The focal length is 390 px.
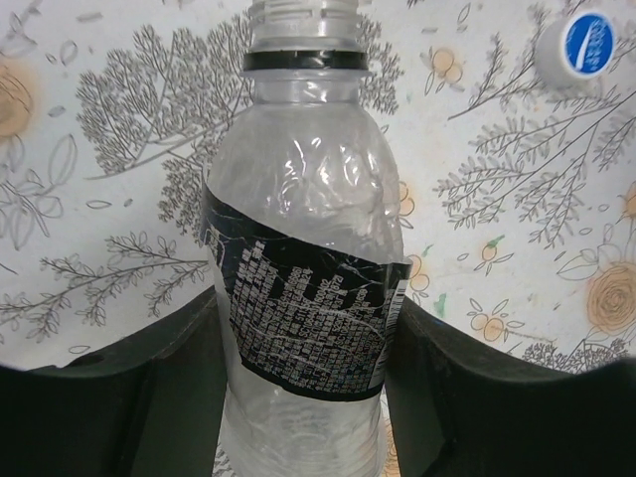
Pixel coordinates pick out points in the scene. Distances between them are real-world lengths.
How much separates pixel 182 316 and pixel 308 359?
0.04m

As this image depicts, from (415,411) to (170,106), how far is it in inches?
5.46

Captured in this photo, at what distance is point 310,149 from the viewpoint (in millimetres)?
91

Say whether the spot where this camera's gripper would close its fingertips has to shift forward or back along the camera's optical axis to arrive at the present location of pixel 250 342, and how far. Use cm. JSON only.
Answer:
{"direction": "back", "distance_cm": 4.5}

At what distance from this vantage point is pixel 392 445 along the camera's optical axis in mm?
204

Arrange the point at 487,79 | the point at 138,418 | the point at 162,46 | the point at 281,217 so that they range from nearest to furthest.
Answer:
the point at 138,418, the point at 281,217, the point at 162,46, the point at 487,79

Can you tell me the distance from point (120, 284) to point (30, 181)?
0.171 feet

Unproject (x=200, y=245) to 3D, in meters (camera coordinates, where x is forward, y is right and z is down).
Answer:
(0.166, -0.047, 0.002)

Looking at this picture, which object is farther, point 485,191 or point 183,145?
point 485,191

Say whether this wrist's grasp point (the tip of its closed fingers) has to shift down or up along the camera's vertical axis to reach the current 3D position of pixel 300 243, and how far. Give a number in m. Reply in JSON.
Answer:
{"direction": "up", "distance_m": 0.018}

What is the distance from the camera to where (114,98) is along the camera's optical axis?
15.0 cm

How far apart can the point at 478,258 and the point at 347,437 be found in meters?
0.12

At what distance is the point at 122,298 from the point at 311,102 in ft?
0.40

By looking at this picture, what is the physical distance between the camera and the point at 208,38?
0.15 meters

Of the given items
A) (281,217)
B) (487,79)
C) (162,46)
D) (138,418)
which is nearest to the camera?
(138,418)

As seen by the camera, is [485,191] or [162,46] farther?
[485,191]

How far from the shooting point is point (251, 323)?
0.10 metres

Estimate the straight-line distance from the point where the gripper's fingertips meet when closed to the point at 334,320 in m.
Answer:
0.05

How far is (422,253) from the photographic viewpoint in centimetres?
18.7

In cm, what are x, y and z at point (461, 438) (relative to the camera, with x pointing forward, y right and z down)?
(6.4, 2.5, 3.3)

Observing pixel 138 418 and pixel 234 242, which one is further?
pixel 234 242

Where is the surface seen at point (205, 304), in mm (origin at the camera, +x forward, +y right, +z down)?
(114, -31, 18)

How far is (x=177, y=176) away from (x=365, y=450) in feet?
0.40

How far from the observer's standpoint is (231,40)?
0.15 meters

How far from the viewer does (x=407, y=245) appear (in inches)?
7.28

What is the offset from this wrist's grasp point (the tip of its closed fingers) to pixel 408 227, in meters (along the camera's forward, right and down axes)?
(0.034, 0.048, -0.025)

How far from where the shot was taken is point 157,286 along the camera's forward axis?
166 millimetres
